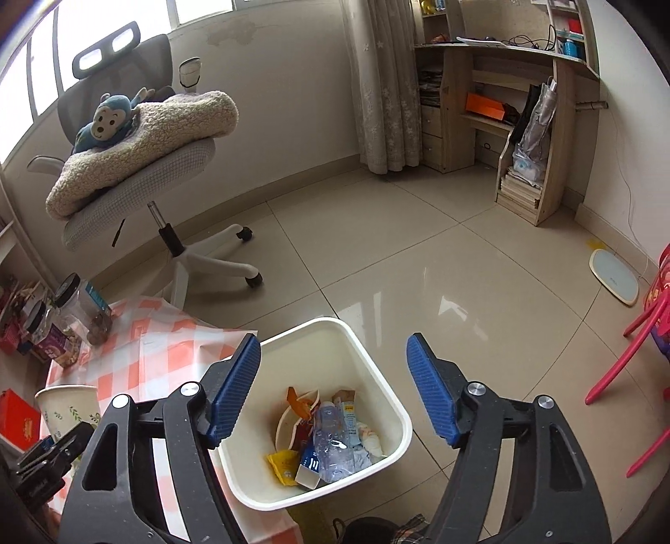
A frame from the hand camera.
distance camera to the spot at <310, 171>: 134 centimetres.
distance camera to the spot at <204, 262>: 79 centimetres.
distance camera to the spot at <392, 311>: 69 centimetres.
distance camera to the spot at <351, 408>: 46 centimetres.
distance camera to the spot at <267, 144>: 117 centimetres.
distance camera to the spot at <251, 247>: 103 centimetres.
